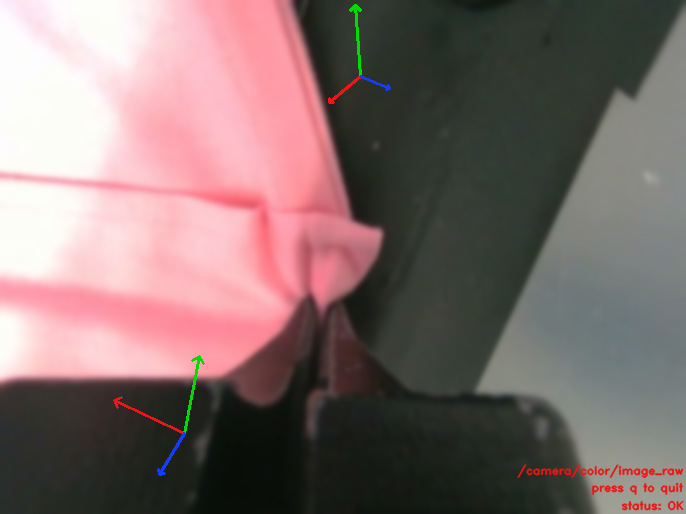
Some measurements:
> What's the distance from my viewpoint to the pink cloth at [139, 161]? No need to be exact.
14 cm.
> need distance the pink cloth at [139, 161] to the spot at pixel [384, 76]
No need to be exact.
9 cm.
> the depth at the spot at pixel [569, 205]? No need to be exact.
16 cm.
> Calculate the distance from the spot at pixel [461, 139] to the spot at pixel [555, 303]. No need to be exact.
8 cm.
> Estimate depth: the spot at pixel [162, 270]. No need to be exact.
15 cm.
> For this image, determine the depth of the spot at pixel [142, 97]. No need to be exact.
13 cm.
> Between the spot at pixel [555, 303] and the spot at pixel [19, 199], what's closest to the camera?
The spot at pixel [19, 199].
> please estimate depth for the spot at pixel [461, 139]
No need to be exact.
15 cm.
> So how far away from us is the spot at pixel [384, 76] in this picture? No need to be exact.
14 cm.
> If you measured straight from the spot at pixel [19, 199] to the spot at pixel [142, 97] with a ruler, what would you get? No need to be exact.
5 cm.
